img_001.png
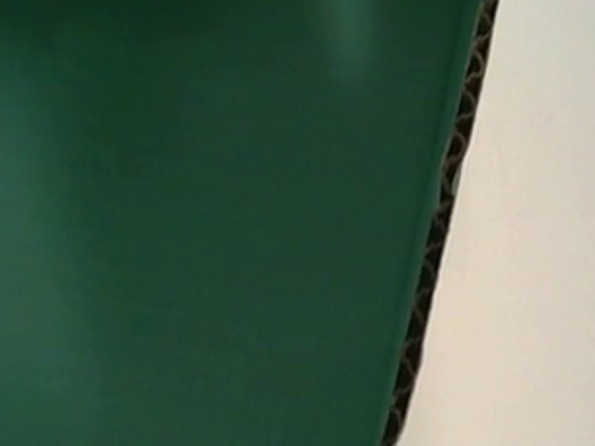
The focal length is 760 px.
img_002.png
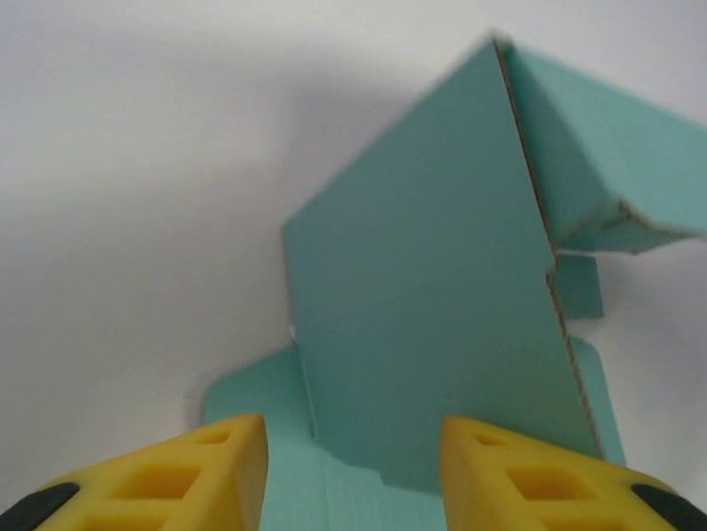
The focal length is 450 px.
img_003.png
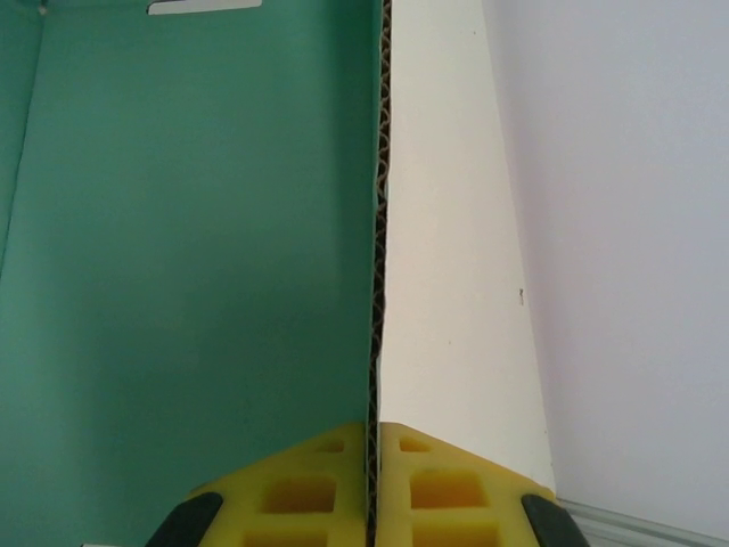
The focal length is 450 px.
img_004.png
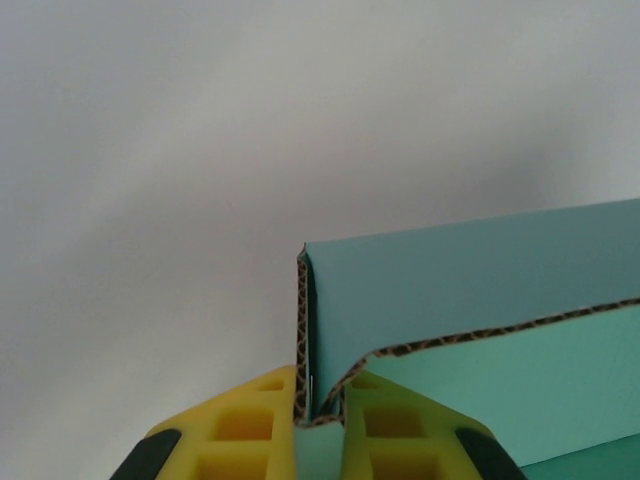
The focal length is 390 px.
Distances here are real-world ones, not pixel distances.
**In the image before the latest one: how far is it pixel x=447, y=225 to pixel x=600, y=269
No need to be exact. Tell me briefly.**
roughly 269 mm

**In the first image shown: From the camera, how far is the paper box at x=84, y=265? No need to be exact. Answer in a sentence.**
I'd say 125 mm.

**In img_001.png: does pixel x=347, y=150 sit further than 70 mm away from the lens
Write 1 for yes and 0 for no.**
1

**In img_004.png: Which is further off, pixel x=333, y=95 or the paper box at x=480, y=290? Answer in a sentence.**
Pixel x=333, y=95 sits farther back.

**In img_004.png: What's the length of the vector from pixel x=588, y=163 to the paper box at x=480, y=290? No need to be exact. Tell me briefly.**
approx 158 mm

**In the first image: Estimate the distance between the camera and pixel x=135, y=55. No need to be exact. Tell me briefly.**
136 mm or so.

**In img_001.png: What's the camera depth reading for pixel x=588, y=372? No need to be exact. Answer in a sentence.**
I'd say 307 mm.

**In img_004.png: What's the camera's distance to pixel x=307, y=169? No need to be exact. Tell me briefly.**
Maybe 183 mm.

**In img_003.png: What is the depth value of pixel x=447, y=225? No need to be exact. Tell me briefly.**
Estimated at 338 mm.

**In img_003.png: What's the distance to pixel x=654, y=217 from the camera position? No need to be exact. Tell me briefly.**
455 mm.

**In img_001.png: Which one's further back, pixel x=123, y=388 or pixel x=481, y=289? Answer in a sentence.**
I think pixel x=481, y=289.

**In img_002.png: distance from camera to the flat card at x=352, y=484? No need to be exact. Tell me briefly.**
Roughly 160 mm.

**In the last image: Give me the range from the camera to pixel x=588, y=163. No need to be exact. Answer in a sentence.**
Pixel x=588, y=163 sits about 181 mm away.

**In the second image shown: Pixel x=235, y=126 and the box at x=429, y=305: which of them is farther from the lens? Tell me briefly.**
Probably pixel x=235, y=126.

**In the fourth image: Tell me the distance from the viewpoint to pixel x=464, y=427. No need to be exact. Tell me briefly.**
Roughly 64 mm.

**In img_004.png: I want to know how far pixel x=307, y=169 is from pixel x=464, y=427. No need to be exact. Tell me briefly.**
138 mm or so.

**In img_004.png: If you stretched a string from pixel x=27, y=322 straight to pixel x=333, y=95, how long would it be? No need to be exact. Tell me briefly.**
approx 180 mm

